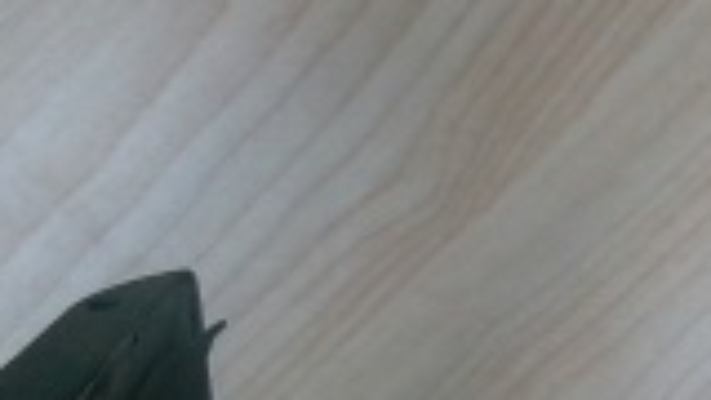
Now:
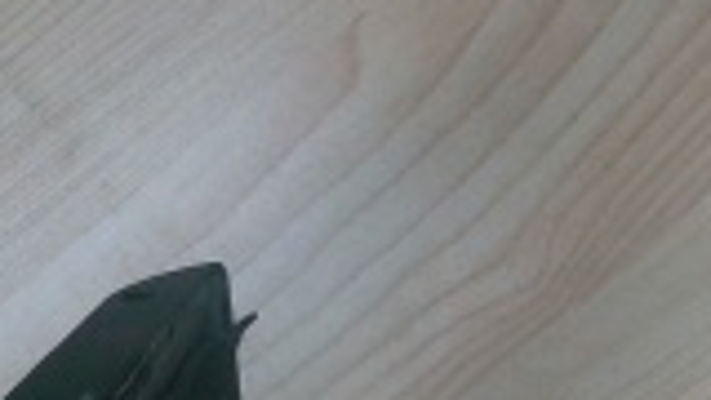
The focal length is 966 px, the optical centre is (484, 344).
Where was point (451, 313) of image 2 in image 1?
[350, 236]
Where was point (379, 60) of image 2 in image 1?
out of view
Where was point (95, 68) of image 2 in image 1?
out of view
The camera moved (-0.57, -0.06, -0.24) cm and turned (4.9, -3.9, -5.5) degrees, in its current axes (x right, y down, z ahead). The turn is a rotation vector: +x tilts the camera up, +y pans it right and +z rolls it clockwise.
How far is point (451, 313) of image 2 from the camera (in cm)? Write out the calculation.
Same point in image 1: (350, 236)
Lens distortion: small
Corrected for the turn = (350, 236) rotated by (-4.9, 3.9, 5.5) degrees = (424, 310)
Disparity in x = 424 − 451 = -27 px
Pixels from centre = 424 − 484 = -60 px
Depth = (focal length × move right − pixels from centre × move ahead) ÷ disparity = (966 × (-0.57) − (-60) × (-0.24)) ÷ (-27) = (-550.62 − 14.4) ÷ (-27) = -565.02 ÷ (-27) = 20.9 cm
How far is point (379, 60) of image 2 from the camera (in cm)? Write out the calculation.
Same point in image 1: out of view, so can't triangulate
Depth by eye ≈ 22.4 cm
